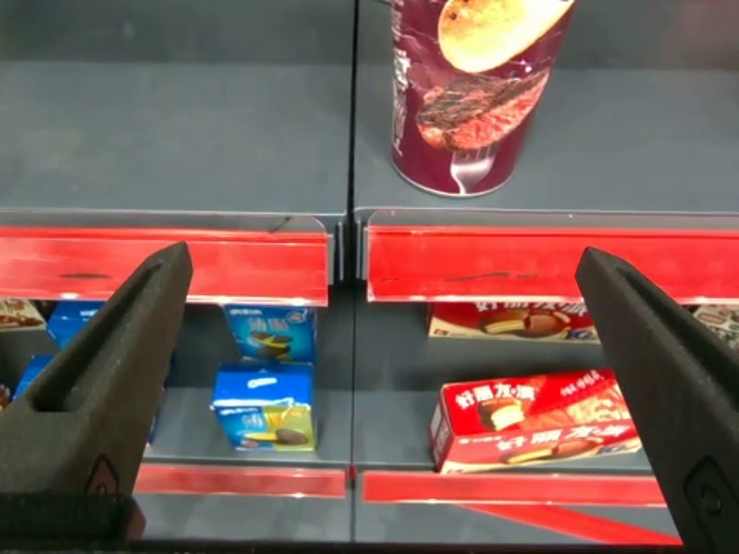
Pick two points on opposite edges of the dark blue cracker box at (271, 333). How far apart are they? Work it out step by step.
Physical span: about 9.7 cm
Opposite edges: (232, 332), (314, 335)
Span in pixels = sqrt((314 - 232)^2 + (335 - 332)^2) = 82 px
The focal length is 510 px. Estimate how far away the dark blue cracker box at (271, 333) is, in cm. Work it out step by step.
Depth = focal length * physical span / span in pixels = 510 * 9.7 / 82 = 60.3 cm
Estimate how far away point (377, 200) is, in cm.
26.0
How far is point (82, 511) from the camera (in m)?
0.060
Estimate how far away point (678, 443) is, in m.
0.085
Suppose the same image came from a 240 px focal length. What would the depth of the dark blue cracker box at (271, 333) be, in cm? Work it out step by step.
Depth = focal length * physical span / span in pixels = 240 * 9.7 / 82 = 28.4 cm
